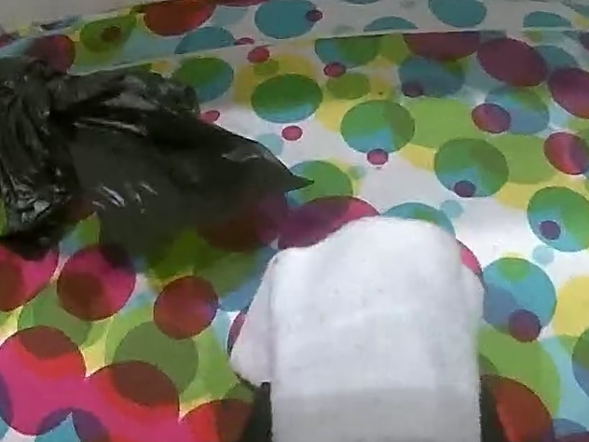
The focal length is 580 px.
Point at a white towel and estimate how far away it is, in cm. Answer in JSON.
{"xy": [359, 327], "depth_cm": 10.5}
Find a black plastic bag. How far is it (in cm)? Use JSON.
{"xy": [28, 133], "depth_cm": 12.9}
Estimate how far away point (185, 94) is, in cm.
15.5
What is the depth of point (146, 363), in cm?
14.4
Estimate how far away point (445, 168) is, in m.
0.182
